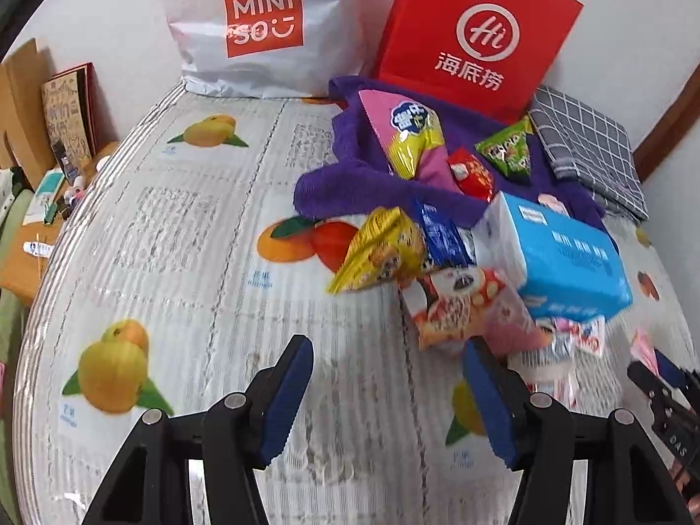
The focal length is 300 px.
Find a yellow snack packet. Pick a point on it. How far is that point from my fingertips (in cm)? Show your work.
Where the fingertips would meet: pixel (388, 342), depth ~ 13.1 cm
Yellow snack packet: pixel (387, 249), depth ~ 17.7 cm
Forward = object depth - fingertip depth = 17.7 - 13.1 = 4.6 cm
Right of the fingertips ~ 0.0 cm
Down from the fingertips ~ -4.3 cm
Straight-line distance = sqrt(forward**2 + right**2 + down**2) = sqrt(4.6**2 + 0.0**2 + (-4.3)**2) = 6.3 cm
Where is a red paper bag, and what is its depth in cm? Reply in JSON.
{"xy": [477, 26], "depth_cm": 27.6}
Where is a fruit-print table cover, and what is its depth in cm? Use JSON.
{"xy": [173, 289], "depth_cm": 16.0}
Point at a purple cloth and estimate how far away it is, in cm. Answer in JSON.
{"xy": [357, 184], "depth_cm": 22.1}
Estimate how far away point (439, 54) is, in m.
0.314
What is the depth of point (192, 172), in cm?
21.5
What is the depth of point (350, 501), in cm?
12.4
